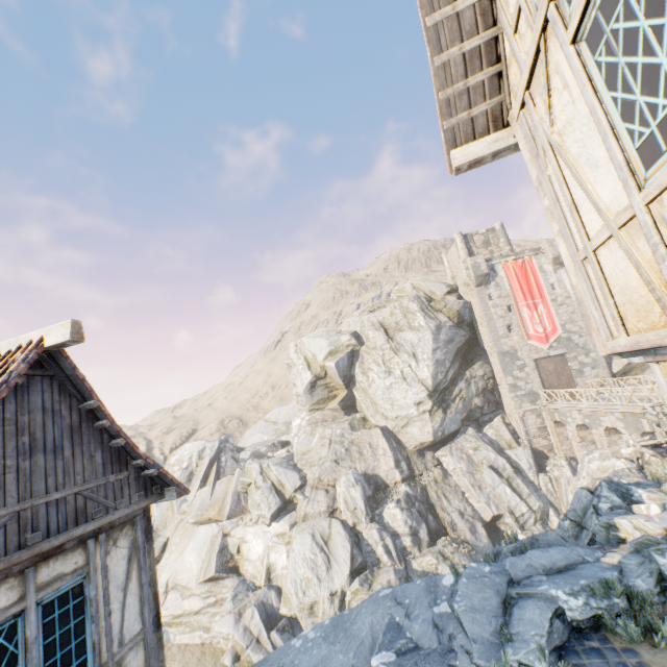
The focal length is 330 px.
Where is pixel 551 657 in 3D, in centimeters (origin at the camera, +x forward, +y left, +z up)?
(468, -306, -454)

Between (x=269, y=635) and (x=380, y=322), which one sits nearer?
(x=269, y=635)

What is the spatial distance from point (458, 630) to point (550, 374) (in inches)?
1208

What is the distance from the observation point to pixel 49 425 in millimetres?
4957

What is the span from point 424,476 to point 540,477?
916cm

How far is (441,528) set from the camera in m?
24.7

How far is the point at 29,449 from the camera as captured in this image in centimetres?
464

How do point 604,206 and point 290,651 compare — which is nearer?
point 604,206

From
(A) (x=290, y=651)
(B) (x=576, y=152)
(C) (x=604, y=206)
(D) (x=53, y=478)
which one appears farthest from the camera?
(A) (x=290, y=651)

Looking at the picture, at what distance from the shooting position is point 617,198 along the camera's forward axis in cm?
264

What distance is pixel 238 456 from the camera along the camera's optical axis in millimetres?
32656

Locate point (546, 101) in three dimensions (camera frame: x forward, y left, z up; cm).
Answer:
(321, -205, 223)

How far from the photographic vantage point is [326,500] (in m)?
26.7

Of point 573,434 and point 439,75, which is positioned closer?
point 439,75

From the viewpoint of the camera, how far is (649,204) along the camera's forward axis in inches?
91.3

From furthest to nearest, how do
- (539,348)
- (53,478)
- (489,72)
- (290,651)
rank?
(539,348), (290,651), (53,478), (489,72)

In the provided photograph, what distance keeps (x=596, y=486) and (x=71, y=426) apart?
12645 millimetres

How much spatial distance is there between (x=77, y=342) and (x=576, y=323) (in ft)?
121

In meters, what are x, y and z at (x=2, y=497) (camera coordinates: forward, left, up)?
(4.22, 4.19, -2.08)

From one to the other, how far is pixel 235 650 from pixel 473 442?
2198 centimetres

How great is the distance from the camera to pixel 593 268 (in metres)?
3.21

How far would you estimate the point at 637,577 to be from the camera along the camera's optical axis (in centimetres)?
554

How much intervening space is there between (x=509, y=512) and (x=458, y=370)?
12007mm
